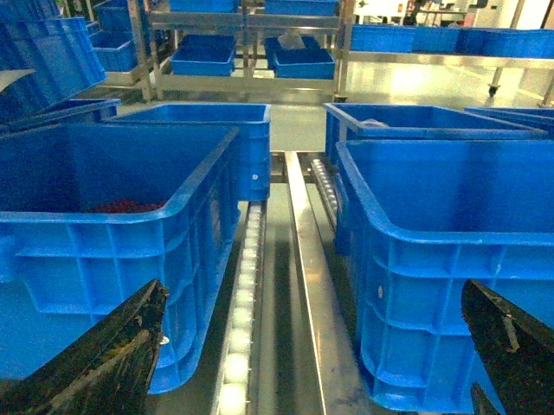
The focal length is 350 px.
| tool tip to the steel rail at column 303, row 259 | 407 millimeters |
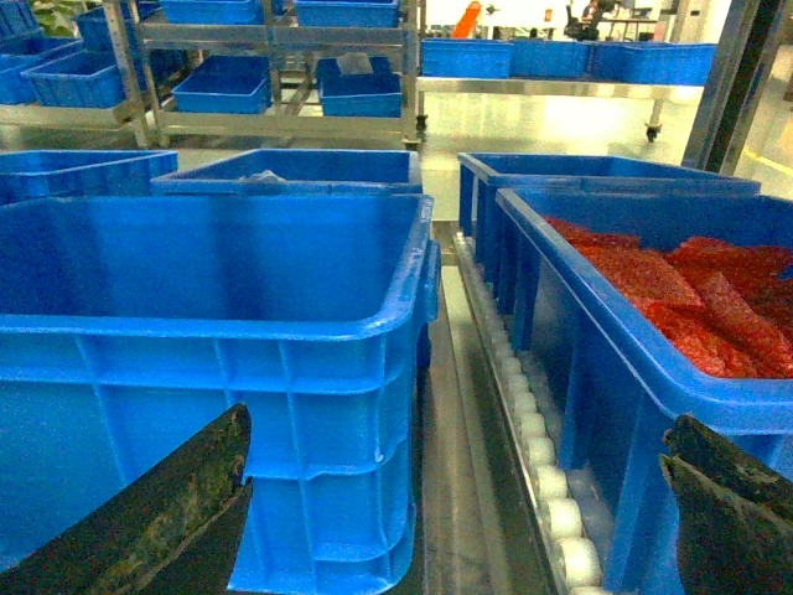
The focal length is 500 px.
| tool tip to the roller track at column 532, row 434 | 359 millimeters |
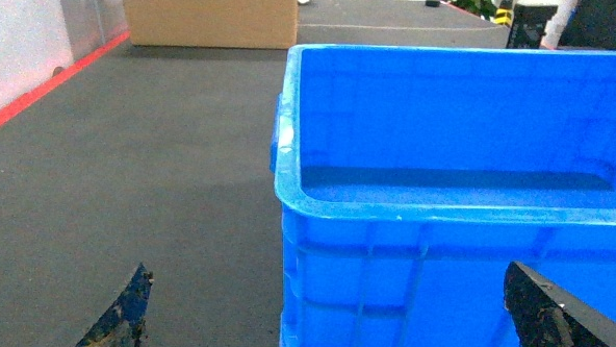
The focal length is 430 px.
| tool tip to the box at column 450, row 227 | 136 millimeters |
